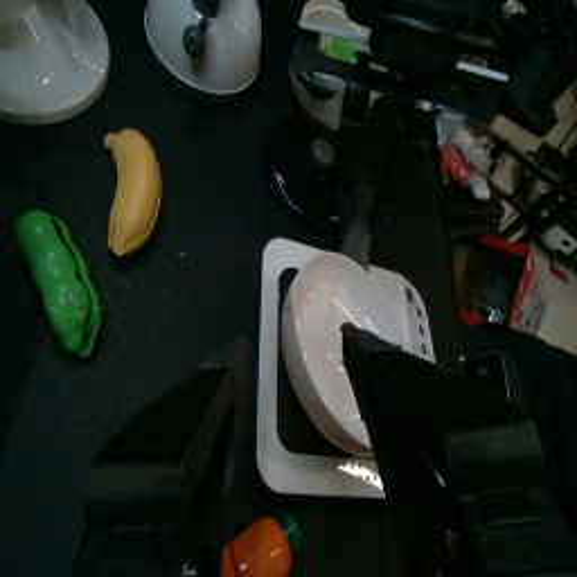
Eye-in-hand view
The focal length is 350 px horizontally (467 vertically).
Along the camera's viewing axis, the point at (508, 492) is 3 inches out.
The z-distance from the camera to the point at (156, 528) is 3 inches.
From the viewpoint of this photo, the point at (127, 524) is 3 inches away.
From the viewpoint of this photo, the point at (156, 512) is 3 inches away.
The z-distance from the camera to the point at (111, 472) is 3 inches.
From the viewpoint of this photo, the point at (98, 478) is 3 inches away.
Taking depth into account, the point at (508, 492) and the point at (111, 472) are 3 inches apart.
